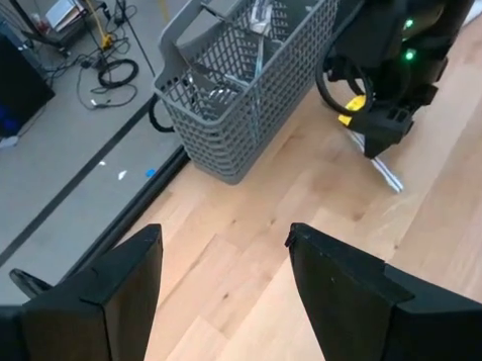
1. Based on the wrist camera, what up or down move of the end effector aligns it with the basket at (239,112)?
up by 0.5 cm
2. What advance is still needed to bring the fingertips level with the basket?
29.4 cm
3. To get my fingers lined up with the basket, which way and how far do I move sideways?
right by 4.2 cm
